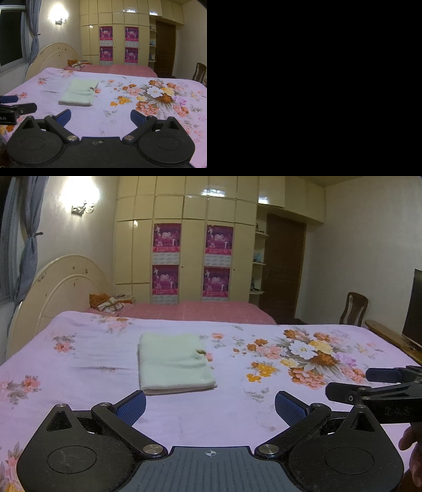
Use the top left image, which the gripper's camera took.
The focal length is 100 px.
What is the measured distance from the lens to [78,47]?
2.613 metres

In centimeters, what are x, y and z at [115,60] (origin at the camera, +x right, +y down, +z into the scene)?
(41.7, -82.6, 278.7)

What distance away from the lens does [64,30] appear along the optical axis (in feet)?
6.051

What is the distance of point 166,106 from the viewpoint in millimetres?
420

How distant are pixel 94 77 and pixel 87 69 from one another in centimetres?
137.1

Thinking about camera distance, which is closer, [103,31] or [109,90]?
[109,90]

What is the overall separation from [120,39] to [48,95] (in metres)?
2.564

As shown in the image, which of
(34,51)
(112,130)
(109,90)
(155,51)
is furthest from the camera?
(155,51)

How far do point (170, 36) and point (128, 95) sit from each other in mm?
3441

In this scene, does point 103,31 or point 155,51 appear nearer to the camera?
point 103,31

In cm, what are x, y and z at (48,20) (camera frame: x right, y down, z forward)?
(-100.2, -128.2, 127.9)

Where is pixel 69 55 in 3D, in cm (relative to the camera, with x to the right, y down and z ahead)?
(-76.6, -79.1, 213.9)

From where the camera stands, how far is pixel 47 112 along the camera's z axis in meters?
0.407

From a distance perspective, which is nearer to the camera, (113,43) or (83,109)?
(83,109)

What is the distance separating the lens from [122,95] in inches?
21.49

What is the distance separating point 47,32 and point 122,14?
206.6cm

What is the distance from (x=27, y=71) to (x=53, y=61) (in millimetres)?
604

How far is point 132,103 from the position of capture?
467 millimetres

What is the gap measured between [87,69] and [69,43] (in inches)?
33.63

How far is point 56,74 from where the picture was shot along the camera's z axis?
0.839m

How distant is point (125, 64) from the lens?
9.115 feet

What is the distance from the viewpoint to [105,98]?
527 millimetres

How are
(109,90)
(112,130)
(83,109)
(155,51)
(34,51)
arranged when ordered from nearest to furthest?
(112,130), (83,109), (109,90), (34,51), (155,51)
